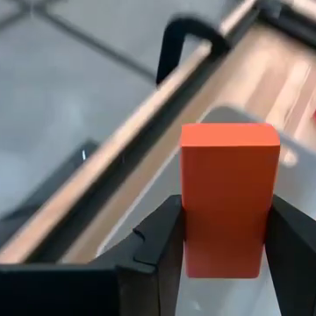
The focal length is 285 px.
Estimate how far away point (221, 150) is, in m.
0.082
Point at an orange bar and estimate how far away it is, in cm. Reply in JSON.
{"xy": [228, 197], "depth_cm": 9.0}
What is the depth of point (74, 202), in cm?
26.9
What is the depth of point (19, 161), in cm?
116.8
